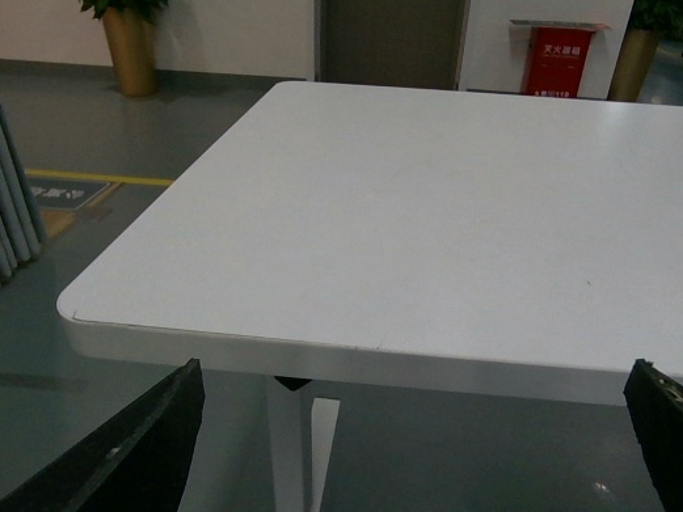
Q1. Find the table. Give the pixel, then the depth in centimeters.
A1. 469,231, 39.5 cm

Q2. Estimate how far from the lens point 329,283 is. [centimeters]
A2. 32.6 cm

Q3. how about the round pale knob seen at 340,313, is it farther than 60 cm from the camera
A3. No round pale knob visible

